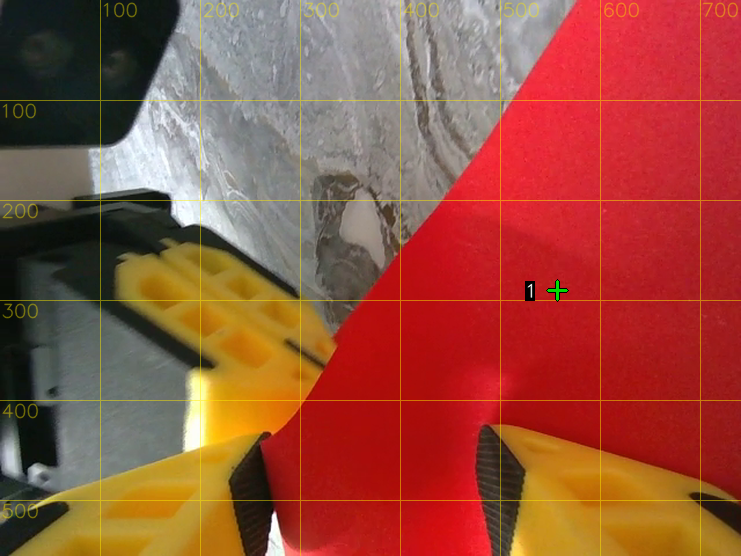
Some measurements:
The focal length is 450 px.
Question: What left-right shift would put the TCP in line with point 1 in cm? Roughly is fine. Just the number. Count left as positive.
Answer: -3

